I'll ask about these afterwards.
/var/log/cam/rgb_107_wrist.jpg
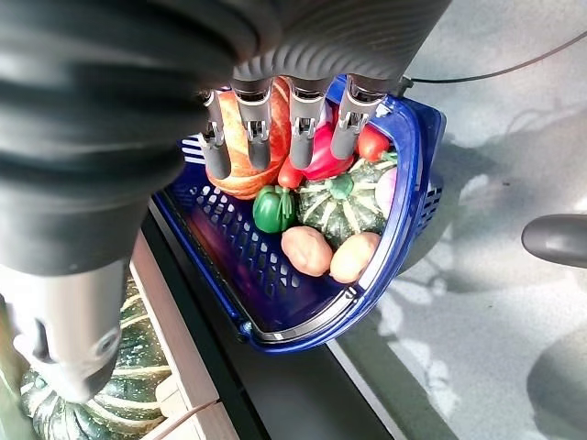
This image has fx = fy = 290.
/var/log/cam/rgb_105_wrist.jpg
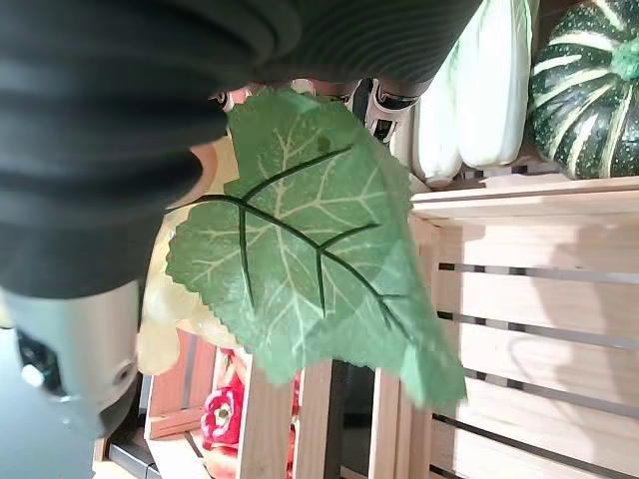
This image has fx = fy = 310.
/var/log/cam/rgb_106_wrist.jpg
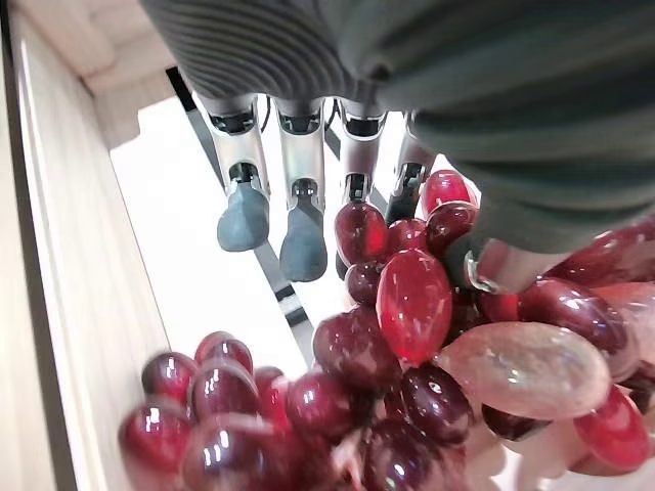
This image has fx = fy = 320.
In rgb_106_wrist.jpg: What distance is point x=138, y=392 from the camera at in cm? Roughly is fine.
13 cm
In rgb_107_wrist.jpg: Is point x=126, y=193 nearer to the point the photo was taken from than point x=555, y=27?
yes
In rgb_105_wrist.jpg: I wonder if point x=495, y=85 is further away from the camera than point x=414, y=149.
no
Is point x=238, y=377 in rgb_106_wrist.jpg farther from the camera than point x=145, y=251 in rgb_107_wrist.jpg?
no
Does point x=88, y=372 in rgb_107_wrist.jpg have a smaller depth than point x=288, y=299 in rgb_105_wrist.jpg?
yes
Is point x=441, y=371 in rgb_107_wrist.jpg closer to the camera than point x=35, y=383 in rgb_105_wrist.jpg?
no
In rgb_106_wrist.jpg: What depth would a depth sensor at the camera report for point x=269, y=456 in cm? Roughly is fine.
9 cm
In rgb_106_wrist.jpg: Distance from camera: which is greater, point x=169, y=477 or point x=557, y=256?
point x=169, y=477
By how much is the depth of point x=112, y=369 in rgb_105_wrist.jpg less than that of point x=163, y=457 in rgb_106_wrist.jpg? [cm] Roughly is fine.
3 cm
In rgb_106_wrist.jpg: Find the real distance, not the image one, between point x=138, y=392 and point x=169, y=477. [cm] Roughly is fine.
4 cm
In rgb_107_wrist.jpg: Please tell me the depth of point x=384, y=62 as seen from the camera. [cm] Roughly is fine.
8 cm
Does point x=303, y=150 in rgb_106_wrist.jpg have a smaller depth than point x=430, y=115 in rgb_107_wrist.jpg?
yes
